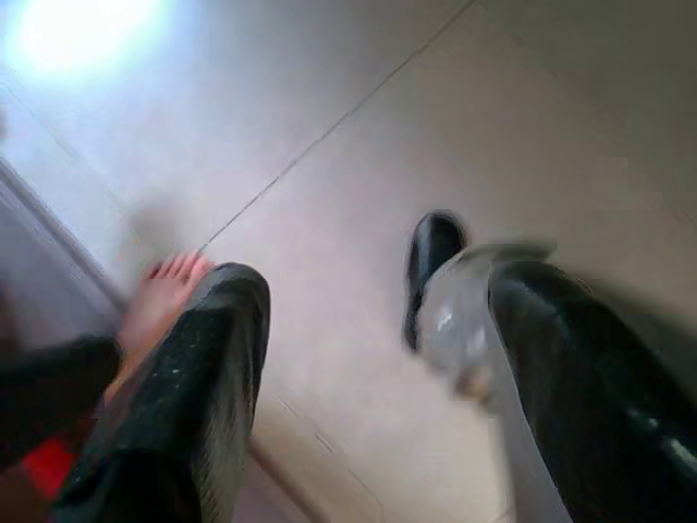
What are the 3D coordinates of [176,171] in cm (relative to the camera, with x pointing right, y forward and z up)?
(-25.1, 63.6, 12.7)

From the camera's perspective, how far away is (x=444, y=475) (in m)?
0.637

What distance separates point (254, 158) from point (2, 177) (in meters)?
0.390

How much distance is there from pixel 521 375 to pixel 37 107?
78.8 centimetres

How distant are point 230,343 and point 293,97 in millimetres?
593

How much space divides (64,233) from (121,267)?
0.099m

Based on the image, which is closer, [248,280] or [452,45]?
[248,280]

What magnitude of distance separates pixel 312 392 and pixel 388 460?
149 mm

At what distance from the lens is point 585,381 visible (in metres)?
0.064

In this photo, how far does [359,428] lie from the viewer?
25.34 inches

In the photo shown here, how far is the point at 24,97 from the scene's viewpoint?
64.8 centimetres

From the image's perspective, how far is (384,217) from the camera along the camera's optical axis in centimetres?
61.2

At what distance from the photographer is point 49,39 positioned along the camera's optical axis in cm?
63.6

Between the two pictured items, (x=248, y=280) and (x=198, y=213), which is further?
(x=198, y=213)

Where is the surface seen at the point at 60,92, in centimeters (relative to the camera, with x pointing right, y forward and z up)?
(-42.6, 64.3, 24.5)

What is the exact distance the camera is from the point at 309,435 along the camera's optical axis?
651 millimetres

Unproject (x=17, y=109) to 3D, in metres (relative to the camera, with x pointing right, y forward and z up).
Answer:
(-0.493, 0.650, 0.222)

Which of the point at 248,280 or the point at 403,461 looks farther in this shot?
the point at 403,461

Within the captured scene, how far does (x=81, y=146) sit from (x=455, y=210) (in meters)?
0.552

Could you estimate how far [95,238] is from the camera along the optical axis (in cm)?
65.2

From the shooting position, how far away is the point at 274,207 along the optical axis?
62.4 centimetres
